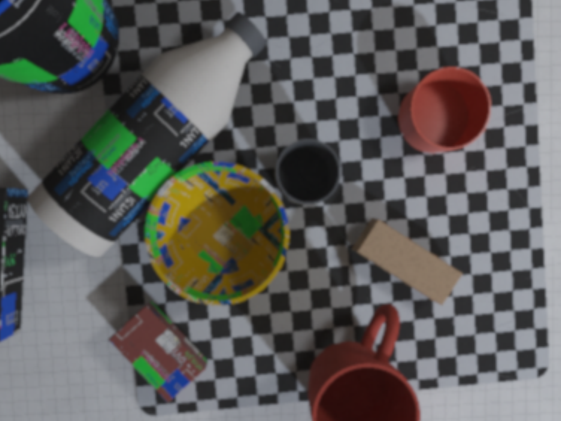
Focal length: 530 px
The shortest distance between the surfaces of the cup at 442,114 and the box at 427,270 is 64 millimetres.
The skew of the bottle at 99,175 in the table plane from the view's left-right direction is 46°.
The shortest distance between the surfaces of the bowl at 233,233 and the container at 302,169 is 4 millimetres.
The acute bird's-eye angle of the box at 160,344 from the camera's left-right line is 48°.
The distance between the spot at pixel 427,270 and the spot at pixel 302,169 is 124 millimetres.
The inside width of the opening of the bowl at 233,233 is 94 millimetres.
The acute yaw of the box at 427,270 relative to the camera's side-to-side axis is 33°.
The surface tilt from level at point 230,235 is 0°.
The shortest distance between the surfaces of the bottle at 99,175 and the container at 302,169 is 45 millimetres.
